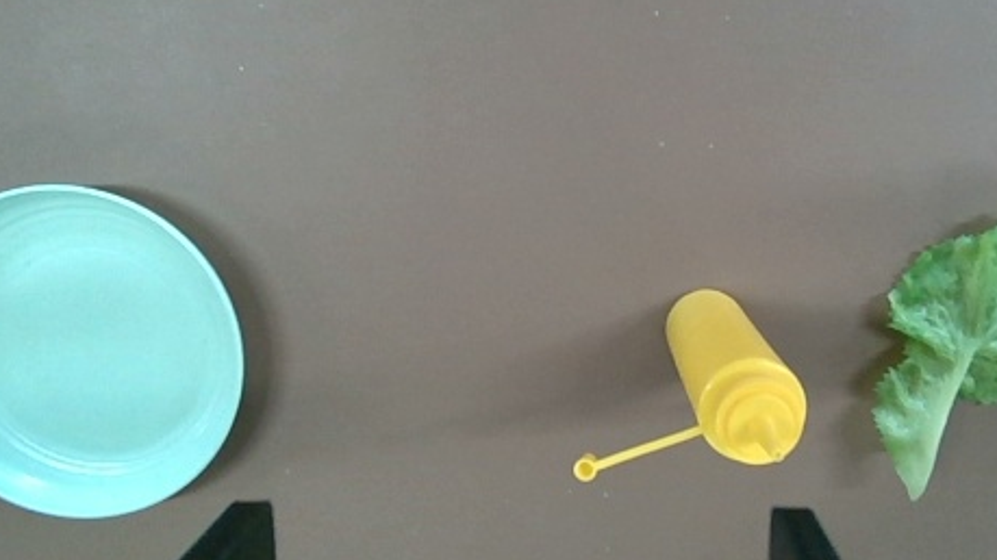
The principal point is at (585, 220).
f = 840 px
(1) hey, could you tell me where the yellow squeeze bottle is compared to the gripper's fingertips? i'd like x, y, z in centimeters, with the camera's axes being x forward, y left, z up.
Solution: (20.6, -7.8, -0.9)
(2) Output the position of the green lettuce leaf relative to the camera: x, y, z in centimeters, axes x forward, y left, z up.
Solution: (48.7, -23.0, -6.1)
